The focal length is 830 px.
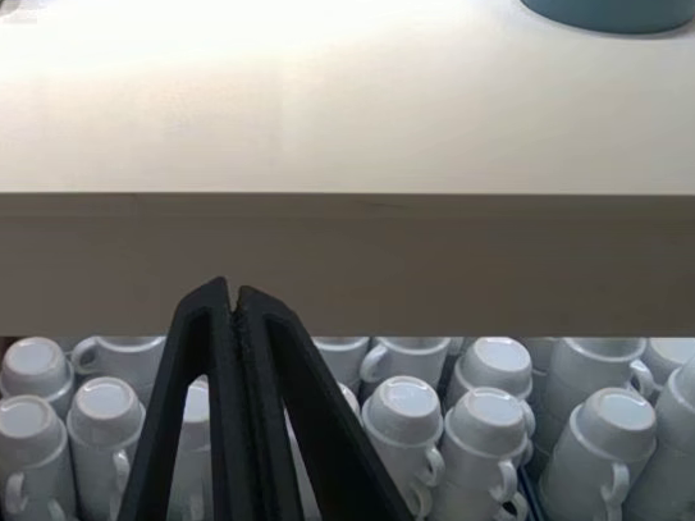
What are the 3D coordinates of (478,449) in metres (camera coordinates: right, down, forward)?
(0.113, 0.170, 0.779)

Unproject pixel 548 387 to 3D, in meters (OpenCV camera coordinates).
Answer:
(0.193, 0.127, 0.883)

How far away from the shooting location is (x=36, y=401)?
2.331ft

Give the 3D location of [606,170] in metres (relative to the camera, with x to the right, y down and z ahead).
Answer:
(0.129, -0.045, 0.481)

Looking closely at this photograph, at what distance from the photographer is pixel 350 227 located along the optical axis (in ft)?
1.472

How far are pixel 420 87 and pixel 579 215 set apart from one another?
132 mm

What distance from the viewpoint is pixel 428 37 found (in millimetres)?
602

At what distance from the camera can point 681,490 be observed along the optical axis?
2.767ft

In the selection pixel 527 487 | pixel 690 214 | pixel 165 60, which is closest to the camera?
pixel 690 214

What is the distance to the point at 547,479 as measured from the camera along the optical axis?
2.852ft

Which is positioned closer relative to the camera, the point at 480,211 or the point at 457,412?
the point at 480,211

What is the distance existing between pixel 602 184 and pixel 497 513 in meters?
0.454

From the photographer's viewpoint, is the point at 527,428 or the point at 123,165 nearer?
the point at 123,165

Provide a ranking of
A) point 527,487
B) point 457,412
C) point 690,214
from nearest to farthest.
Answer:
point 690,214 → point 457,412 → point 527,487

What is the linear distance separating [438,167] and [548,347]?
46.5 centimetres

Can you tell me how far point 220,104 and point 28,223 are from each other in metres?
0.142

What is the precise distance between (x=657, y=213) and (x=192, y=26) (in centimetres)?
31.7

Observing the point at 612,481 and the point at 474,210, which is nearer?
the point at 474,210

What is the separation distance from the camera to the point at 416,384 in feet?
2.604

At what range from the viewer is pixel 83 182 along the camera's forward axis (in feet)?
1.364

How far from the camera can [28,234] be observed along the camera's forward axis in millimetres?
420

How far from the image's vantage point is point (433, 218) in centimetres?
45.3

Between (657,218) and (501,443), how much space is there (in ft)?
1.169
